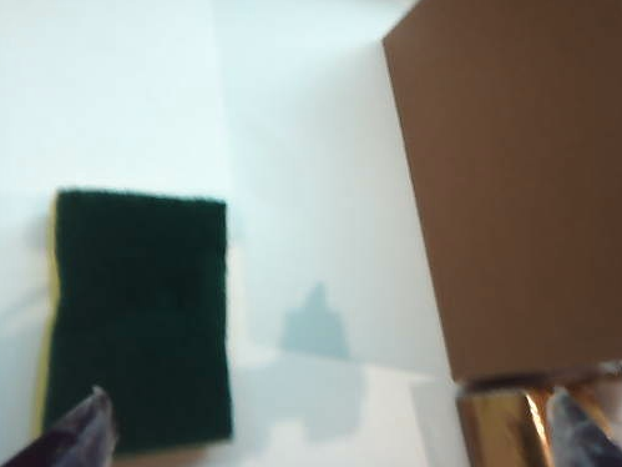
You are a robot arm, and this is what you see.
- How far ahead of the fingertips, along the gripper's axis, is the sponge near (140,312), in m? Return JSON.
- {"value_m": 0.114}
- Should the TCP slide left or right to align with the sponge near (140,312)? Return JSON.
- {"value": "left"}
